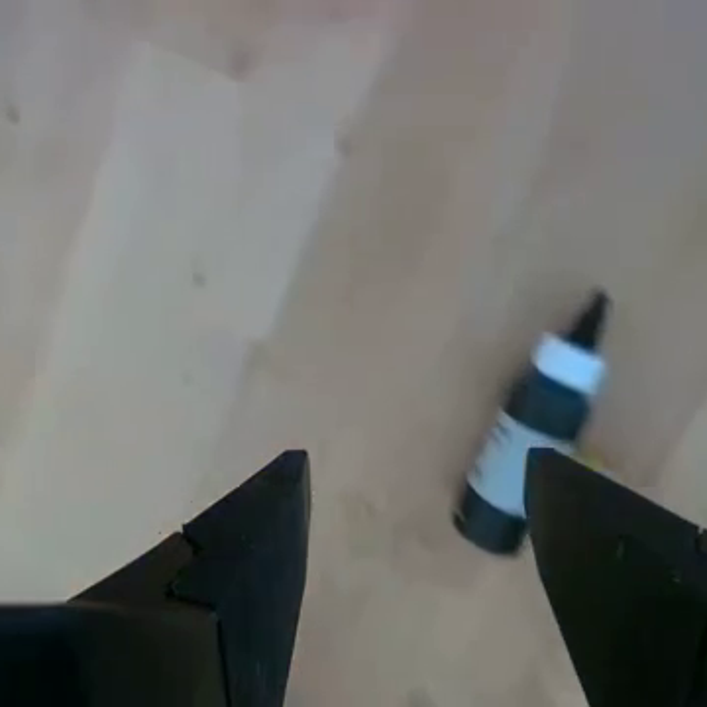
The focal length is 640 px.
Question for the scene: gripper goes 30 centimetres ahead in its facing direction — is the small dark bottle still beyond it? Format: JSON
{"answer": false}
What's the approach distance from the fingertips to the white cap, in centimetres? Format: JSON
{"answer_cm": 14.5}
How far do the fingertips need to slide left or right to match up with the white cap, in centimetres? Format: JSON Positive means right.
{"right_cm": 7.9}
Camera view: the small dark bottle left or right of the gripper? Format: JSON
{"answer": "right"}
